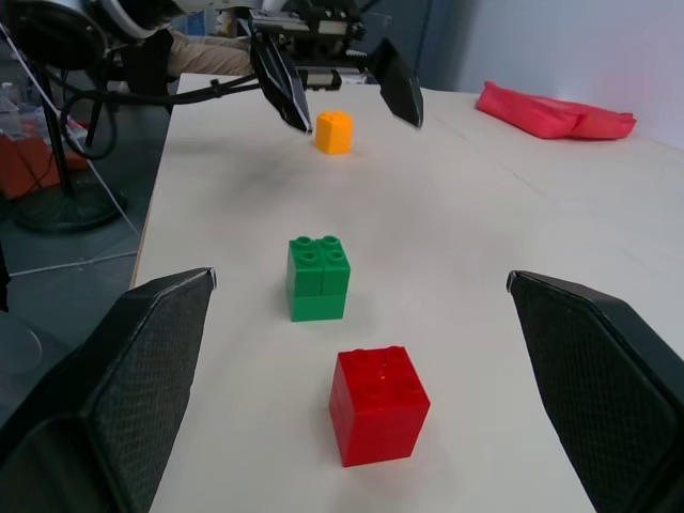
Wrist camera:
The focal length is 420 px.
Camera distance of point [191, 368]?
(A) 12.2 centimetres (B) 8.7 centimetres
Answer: B
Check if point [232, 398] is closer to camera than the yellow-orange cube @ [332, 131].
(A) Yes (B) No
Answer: A
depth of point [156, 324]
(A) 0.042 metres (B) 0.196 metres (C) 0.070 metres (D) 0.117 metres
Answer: C
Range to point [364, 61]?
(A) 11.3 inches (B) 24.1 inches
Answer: A
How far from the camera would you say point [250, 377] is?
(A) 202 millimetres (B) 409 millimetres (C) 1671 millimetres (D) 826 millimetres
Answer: A
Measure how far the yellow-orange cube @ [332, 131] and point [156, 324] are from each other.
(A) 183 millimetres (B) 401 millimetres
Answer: B
